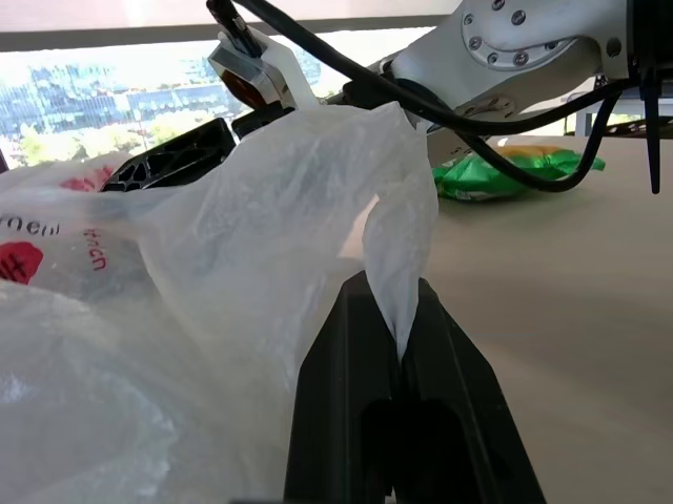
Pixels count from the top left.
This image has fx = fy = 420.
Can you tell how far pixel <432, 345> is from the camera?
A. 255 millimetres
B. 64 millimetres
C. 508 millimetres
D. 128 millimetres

B.

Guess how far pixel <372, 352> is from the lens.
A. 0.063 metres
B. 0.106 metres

A.

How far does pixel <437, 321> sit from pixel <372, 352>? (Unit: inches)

0.5 inches

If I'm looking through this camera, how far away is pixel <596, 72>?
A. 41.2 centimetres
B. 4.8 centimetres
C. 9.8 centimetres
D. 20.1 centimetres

D.

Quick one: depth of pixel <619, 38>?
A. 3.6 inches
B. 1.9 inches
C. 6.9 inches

C.

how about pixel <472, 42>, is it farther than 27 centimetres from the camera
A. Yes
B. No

B.

